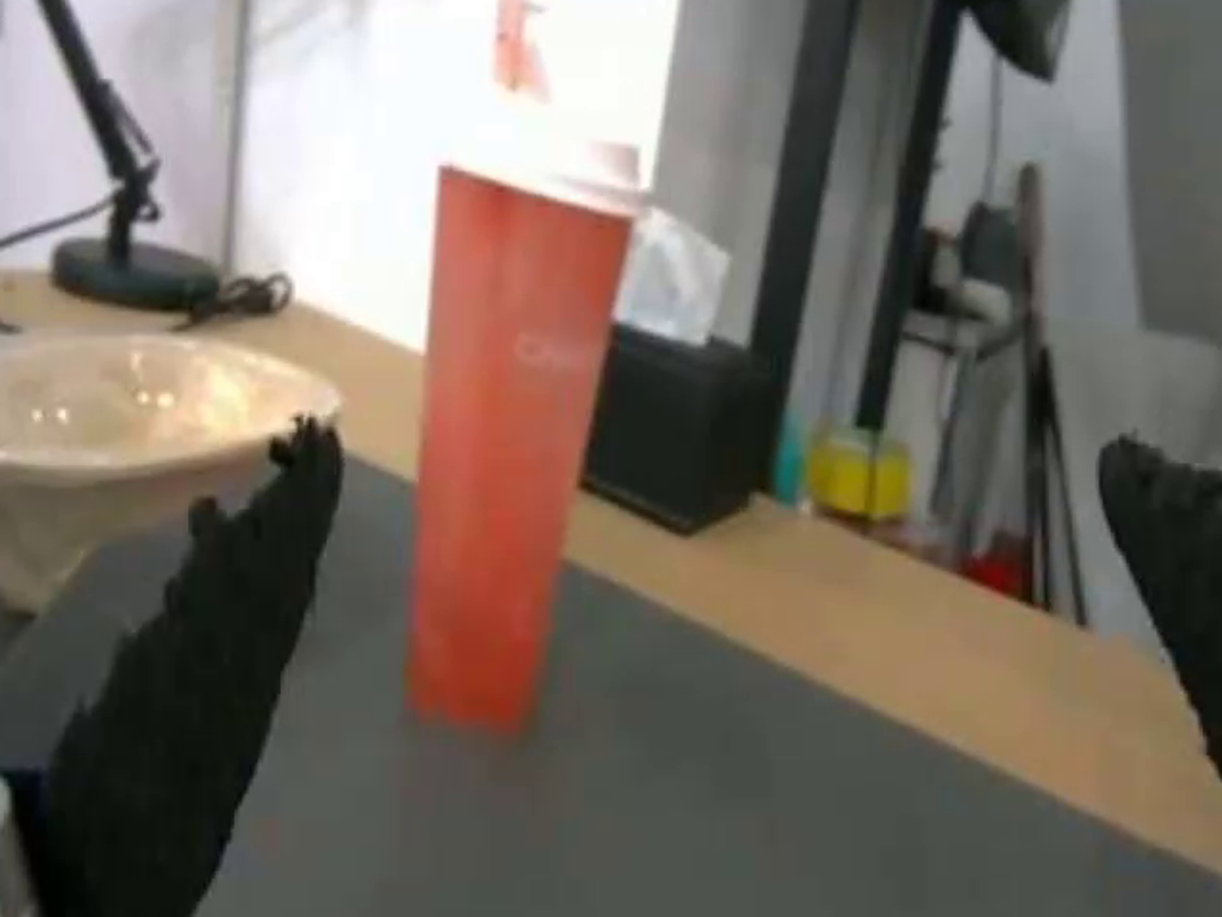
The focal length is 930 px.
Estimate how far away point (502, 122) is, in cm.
34.6
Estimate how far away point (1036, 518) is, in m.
2.487
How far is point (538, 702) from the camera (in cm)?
46.7
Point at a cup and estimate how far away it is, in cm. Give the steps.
Pixel: (537, 210)
Edges: (425, 396), (588, 431)
Apparent span = sqrt((588 - 425)^2 + (431 - 396)^2) = 167 px
True span ≈ 6.6 cm
Distance = focal length * true span / apparent span = 930 * 6.6 / 167 = 36.8 cm
